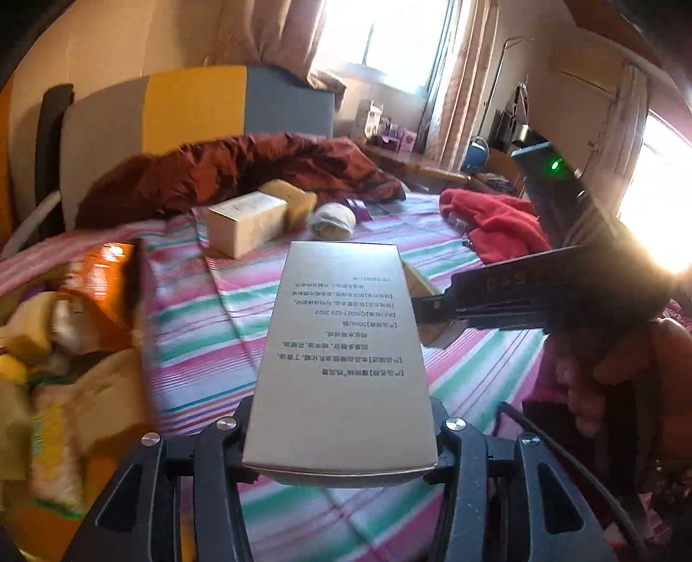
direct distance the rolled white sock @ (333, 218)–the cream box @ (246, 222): 0.119 metres.
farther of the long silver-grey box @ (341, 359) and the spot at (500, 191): The spot at (500, 191).
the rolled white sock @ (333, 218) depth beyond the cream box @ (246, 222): 0.066 metres.
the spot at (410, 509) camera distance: 0.127 metres.
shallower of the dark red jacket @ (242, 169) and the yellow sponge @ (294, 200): The yellow sponge.
